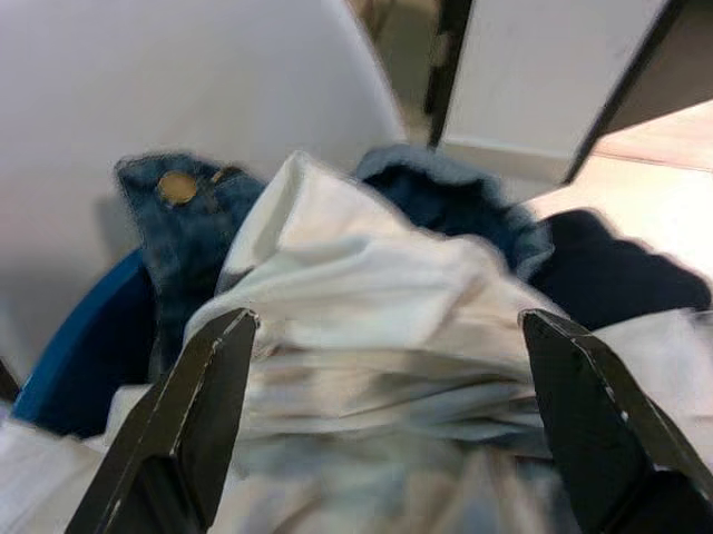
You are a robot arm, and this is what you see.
**Question:** How far off is the point at (277, 125) from whoever took this picture? Give it in centimeters. Just the number.
**Answer:** 33.2

**Question:** Next, the distance between the point at (132, 484) and the point at (138, 176). Give it in centimeters. Just the number.
**Answer:** 18.9

**Question:** What depth does the camera see the point at (618, 50) at? Give it in centimeters. Just the number.
**Answer:** 86.5

